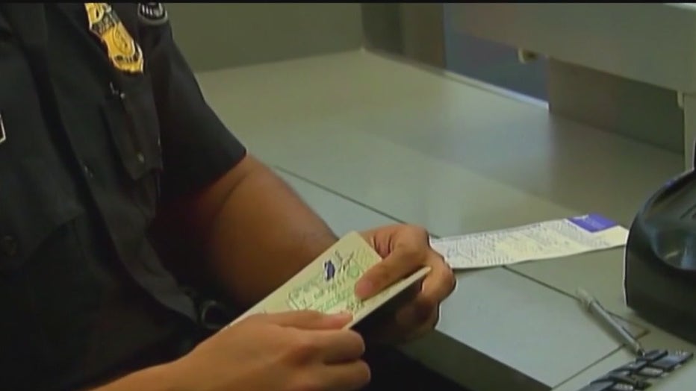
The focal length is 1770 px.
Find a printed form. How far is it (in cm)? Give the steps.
Pixel: (532, 242)
Endpoints: (433, 248), (627, 230)
Size in the image = √((627 - 433)² + (248 - 230)²) = 195 px
Real size ≈ 17.6 cm
Depth = focal length × real size / size in the image = 1770 × 17.6 / 195 = 159.8 cm
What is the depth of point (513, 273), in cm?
153.3
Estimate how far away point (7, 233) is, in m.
1.393
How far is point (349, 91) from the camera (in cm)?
207.8
